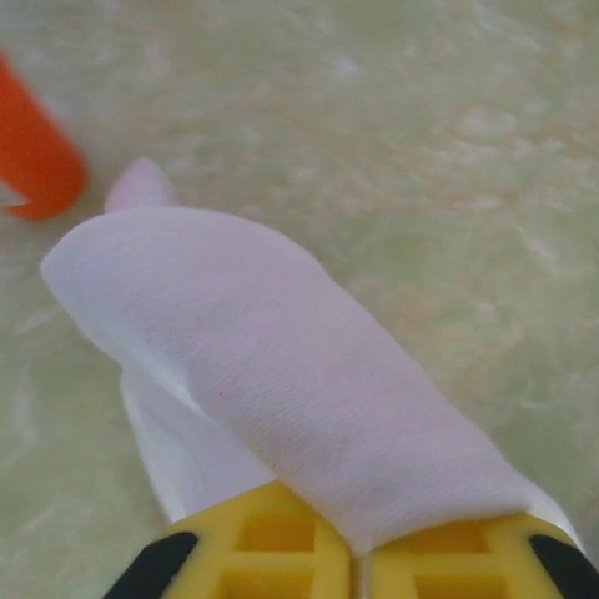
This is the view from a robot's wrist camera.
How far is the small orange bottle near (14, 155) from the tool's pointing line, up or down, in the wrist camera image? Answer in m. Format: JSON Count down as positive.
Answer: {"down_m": -0.021}
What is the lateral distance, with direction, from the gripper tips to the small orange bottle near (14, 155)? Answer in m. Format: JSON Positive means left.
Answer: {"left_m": 0.160}
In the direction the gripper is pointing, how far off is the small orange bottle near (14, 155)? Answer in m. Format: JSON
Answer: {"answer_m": 0.155}
